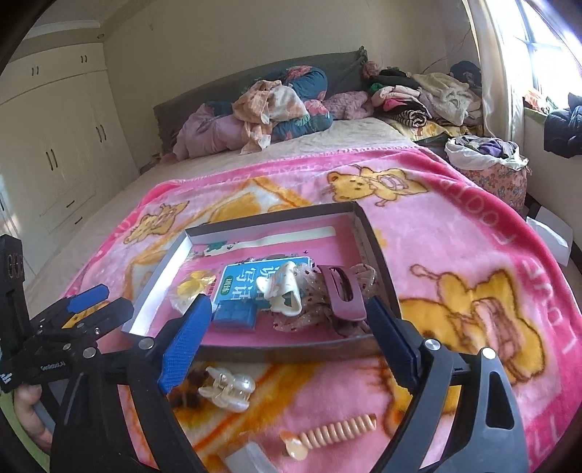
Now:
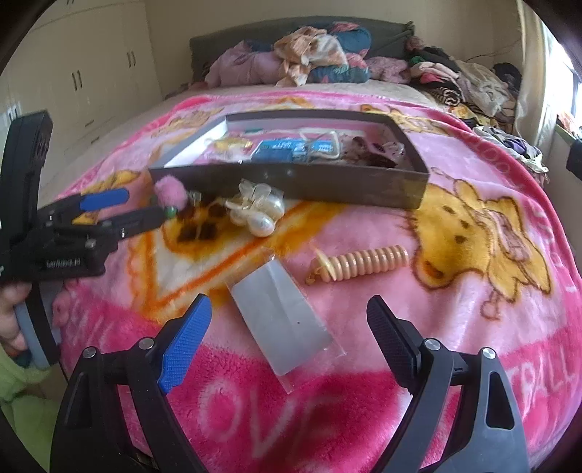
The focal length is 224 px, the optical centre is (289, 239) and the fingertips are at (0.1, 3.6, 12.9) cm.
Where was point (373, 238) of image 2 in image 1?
[343, 406]
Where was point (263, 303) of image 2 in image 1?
out of view
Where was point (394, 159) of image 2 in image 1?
[364, 300]
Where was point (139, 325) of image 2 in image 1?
out of view
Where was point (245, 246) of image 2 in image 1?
[228, 417]
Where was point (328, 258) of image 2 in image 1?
[299, 437]
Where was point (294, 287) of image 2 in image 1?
[271, 468]
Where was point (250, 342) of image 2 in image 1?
out of view
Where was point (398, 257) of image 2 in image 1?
[364, 428]
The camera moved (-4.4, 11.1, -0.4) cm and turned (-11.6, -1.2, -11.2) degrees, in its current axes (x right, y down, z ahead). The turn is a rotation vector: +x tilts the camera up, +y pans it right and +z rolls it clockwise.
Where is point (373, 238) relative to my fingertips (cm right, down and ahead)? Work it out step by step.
In image 1: (343, 406)
Lens distortion: too large to triangulate
Estimated depth ≈ 17.2 cm
Right of the camera ≈ 6.8 cm
Down from the camera ≈ 0.0 cm
Offset = (right, down, depth) - fingertips = (6.8, 0.0, 17.2) - (0.1, 3.6, 12.9) = (6.7, -3.6, 4.3) cm
Between the fingers? no
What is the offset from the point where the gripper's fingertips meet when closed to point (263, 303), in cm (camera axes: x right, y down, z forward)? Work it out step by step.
In image 1: out of view, so can't triangulate
Estimated depth ≈ 13.5 cm
Right of the camera = (x - centre x) · depth / focal length = (263 - 289) · 13.5 / 224 = -1.6 cm
Down from the camera = (y - centre y) · depth / focal length = (303 - 239) · 13.5 / 224 = 3.9 cm
Offset = (right, down, depth) - fingertips = (-1.6, 3.9, 13.5) - (0.1, 3.6, 12.9) = (-1.7, 0.3, 0.6) cm
Between the fingers? yes
